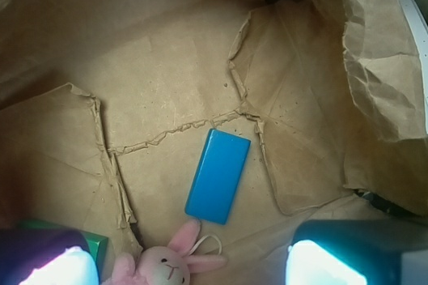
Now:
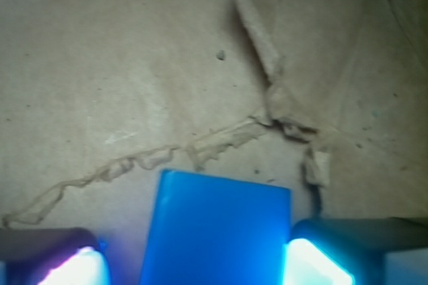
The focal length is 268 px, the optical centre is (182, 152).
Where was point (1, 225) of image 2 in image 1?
[145, 144]
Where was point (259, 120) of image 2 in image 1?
[237, 112]
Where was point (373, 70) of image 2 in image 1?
[287, 92]
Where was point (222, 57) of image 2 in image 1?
[226, 86]
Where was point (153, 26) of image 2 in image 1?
[199, 72]
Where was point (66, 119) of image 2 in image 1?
[166, 108]
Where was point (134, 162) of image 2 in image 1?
[191, 125]
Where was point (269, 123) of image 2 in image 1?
[241, 113]
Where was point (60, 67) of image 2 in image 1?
[164, 87]
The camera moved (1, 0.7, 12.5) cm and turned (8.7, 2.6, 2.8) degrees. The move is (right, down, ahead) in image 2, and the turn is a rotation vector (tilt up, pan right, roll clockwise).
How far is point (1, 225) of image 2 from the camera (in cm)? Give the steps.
In image 1: (145, 144)
Lens distortion: too large to triangulate
Depth ≈ 6.4 cm
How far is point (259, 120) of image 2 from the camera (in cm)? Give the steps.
In image 1: (237, 112)
Lens distortion: small
Without the rotation = (237, 112) rotated by (-8.7, -2.6, -2.8) degrees = (223, 151)
Shift in x = 223 − 259 = -36 px
Pixels from centre = 223 − 182 = 41 px
Depth = (focal length × move right − pixels from centre × move ahead) / shift = (268 × 1 − 41 × 12.5) / (-36) = (268 − 512.5) / (-36) = -244.5 / (-36) = 6.8 cm
